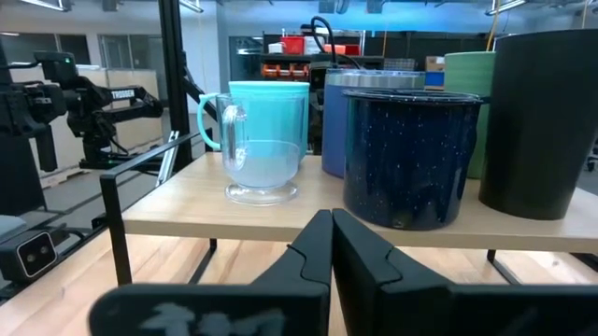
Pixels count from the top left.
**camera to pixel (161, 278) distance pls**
approx. 14.9 in

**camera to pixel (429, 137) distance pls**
approx. 7.2 in

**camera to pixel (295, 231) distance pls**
approx. 8.3 in

